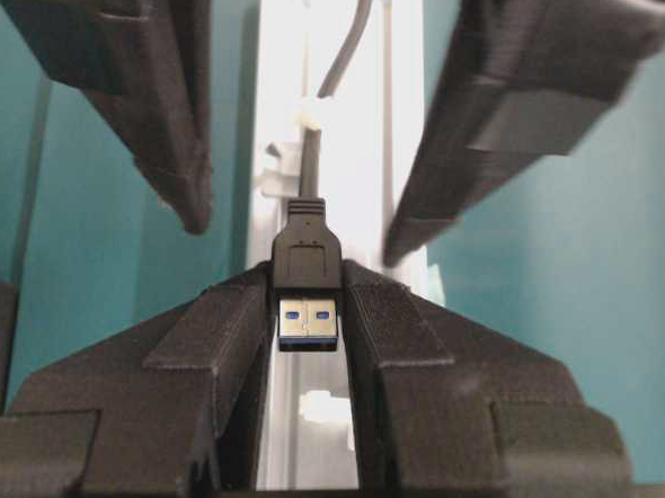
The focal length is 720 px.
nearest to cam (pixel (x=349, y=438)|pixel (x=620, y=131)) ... pixel (x=349, y=438)
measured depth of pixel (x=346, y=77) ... 0.267 metres
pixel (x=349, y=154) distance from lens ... 0.258 metres
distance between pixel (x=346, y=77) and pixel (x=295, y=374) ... 0.111 metres
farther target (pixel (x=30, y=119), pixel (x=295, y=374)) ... pixel (x=30, y=119)
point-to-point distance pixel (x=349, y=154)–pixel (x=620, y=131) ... 0.110 metres
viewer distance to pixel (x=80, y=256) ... 0.267 metres
